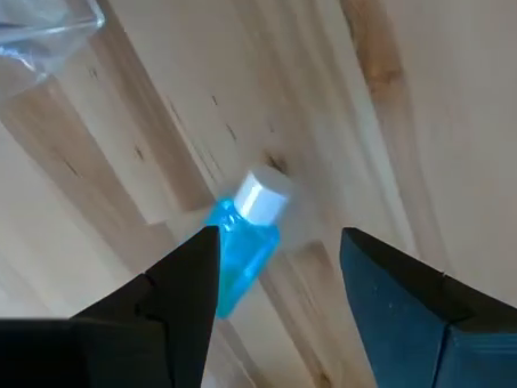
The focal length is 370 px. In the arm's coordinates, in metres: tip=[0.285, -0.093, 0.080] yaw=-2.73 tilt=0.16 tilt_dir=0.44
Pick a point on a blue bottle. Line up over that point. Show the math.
Blue bottle: pixel (244, 216)
Spot straight below the gripper: (293, 168)
Offset right in the image ≈ -0.022 m
Offset up in the image ≈ -0.021 m
Image right, in the arm's axes = (cos(yaw), sin(yaw)) = (cos(-2.73), sin(-2.73)) = (-0.916, -0.400)
Image up, in the arm's axes = (-sin(yaw), cos(yaw)) = (0.400, -0.916)
Move = offset right × image right + offset up × image up = -0.022 × (-0.916, -0.400) + (-0.021) × (0.400, -0.916) = (0.012, 0.028) m
Target = tip + move = (0.285, -0.093) + (0.012, 0.028) = (0.297, -0.065) m
Distance to move = √(0.012² + 0.028²) = 0.030 m
Lined up already (within 0.02 m)? 0.030 ≥ 0.02, so no
